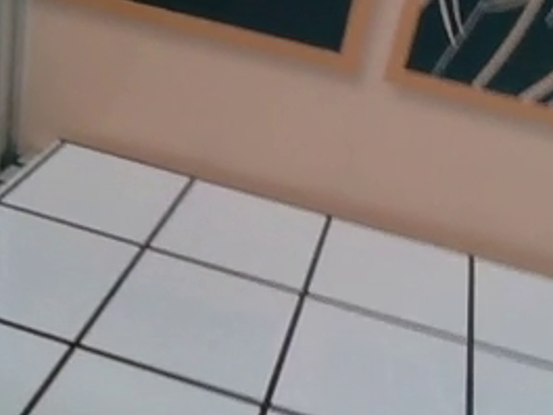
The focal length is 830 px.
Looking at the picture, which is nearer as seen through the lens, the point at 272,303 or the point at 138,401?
the point at 138,401

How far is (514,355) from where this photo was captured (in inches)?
18.88

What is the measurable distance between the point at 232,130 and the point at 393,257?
0.460ft

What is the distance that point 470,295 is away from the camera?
525 millimetres

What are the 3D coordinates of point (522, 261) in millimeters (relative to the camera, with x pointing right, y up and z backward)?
(169, -37, -573)

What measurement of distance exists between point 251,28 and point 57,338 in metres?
0.240

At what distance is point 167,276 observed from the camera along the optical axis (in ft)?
1.576

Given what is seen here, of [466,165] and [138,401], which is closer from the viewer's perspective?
[138,401]

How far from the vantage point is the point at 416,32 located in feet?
1.696

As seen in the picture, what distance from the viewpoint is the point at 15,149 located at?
0.605 meters

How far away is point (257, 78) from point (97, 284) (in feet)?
0.597

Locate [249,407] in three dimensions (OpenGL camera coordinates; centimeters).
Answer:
(-1.3, -9.6, -40.0)

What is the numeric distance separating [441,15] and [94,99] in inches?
9.75

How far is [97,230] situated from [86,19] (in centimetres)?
15.4

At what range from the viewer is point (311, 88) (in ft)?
1.798

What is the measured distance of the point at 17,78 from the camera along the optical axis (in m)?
0.581

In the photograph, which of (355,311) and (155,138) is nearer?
(355,311)

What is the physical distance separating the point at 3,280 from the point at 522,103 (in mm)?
331

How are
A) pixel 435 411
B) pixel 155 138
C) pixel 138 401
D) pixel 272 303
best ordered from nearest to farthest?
pixel 138 401, pixel 435 411, pixel 272 303, pixel 155 138

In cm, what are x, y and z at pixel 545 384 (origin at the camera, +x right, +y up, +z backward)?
(14.8, -9.7, -46.0)

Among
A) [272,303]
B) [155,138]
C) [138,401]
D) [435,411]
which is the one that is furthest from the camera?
[155,138]

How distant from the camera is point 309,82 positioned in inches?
21.50

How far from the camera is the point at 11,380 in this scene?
38.4 cm
